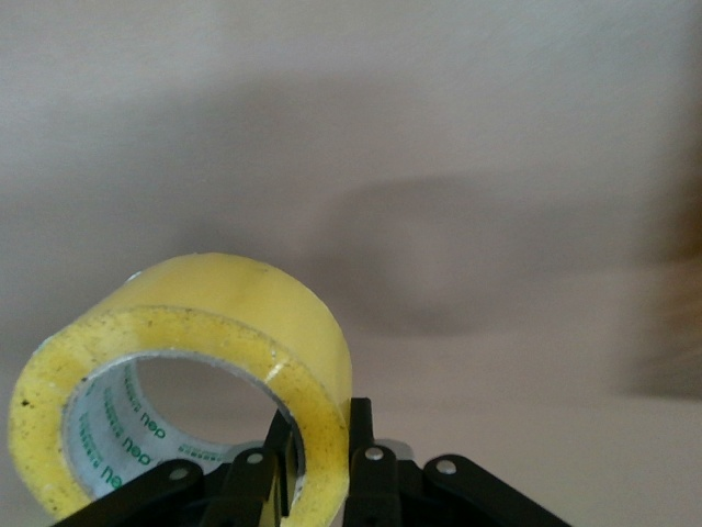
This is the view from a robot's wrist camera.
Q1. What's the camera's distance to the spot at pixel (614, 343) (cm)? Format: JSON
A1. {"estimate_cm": 29.6}

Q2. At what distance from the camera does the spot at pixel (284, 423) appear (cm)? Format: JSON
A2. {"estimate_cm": 13.8}

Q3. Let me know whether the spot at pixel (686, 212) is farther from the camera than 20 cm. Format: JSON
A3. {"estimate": true}

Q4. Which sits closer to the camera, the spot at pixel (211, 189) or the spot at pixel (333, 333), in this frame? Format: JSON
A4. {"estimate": "spot at pixel (333, 333)"}

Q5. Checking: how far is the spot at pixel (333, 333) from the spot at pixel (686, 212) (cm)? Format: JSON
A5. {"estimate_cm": 23.7}

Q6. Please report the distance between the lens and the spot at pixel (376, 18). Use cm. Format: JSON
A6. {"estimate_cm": 22.5}

